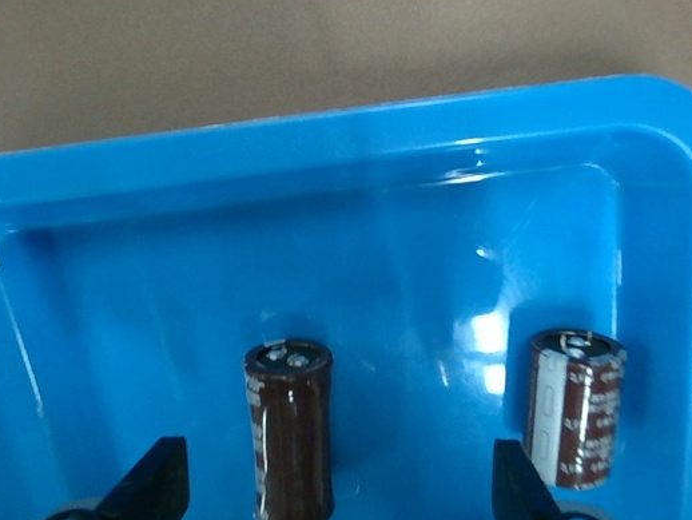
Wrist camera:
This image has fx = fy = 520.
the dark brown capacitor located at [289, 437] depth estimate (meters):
0.159
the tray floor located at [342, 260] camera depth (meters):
0.177
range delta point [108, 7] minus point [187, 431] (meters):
-0.032
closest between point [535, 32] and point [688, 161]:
point [688, 161]
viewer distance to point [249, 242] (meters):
0.177
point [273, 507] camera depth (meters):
0.167
